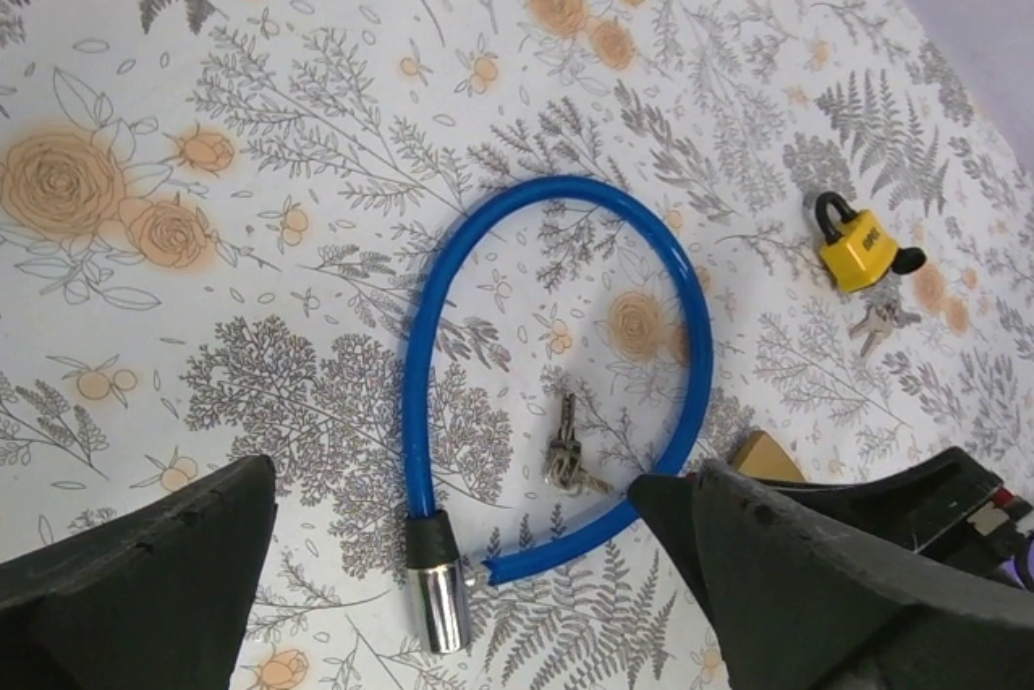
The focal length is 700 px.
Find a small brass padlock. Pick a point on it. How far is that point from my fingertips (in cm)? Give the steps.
Where the fingertips would meet: pixel (478, 472), depth ≈ 14.9 cm
Small brass padlock: pixel (864, 255), depth ≈ 44.5 cm
Forward = object depth - fingertip depth = 44.5 - 14.9 = 29.6 cm
Right of the fingertips ≈ 24.4 cm
Down from the fingertips ≈ -10.2 cm
Distance = √(forward² + right² + down²) = √(29.6² + 24.4² + (-10.2)²) = 39.7 cm
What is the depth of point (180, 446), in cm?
27.9
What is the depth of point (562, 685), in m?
0.36
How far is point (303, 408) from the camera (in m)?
0.30
